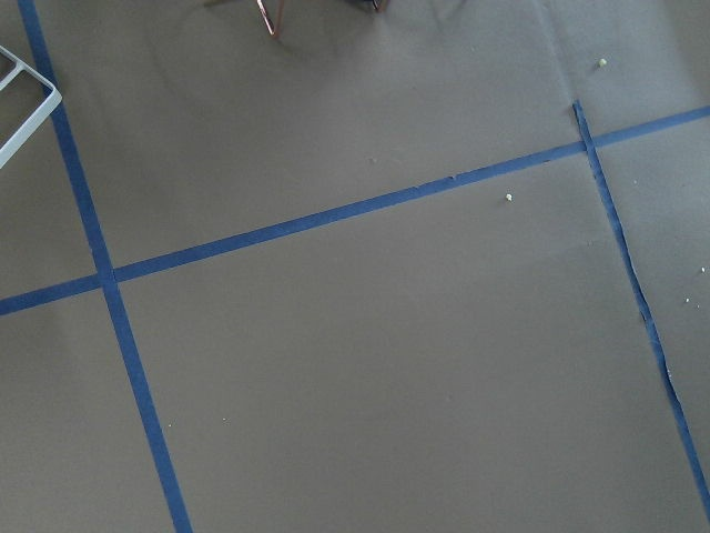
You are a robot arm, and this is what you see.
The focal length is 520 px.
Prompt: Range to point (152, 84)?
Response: 36.5 centimeters.

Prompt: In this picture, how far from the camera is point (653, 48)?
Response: 47.9 centimeters.

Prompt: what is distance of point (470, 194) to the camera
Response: 41.7 centimeters.

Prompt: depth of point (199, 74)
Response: 37.4 centimeters.

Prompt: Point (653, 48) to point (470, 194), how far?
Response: 24.4 centimeters.

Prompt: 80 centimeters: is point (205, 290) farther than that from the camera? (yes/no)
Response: No.

